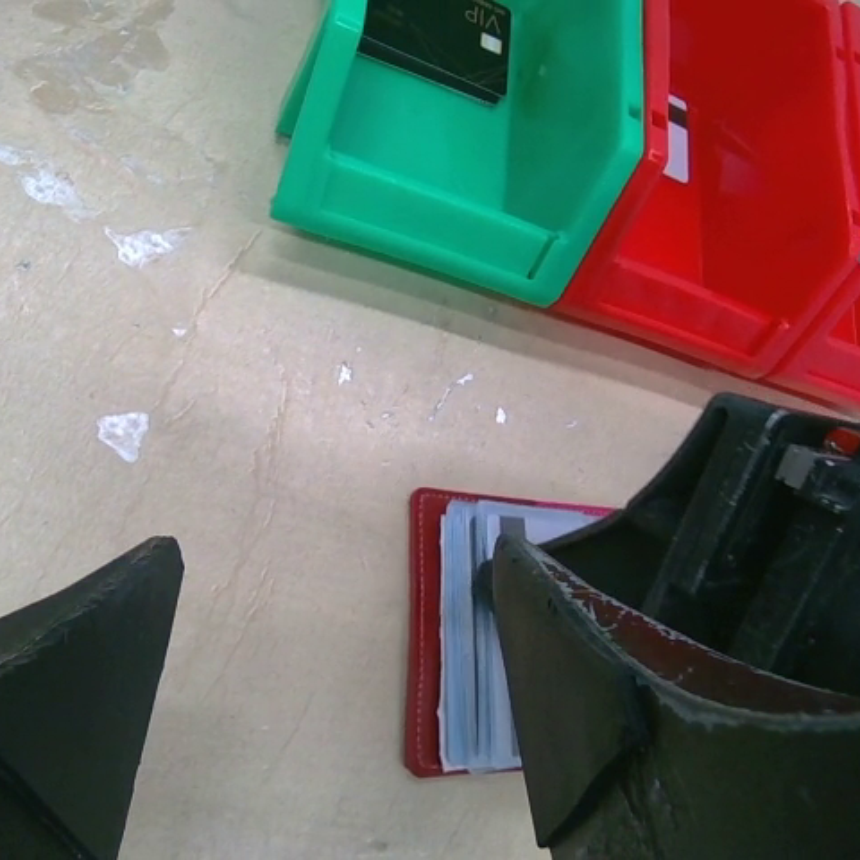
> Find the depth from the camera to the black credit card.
~0.324 m
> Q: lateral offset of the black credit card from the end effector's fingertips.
0.048 m right
